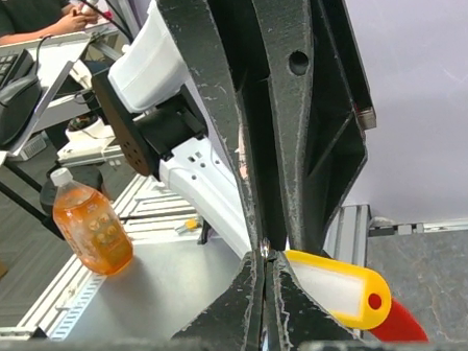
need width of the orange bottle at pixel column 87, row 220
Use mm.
94 mm
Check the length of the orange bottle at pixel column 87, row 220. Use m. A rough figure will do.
0.20 m
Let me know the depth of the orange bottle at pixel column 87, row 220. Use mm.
749 mm
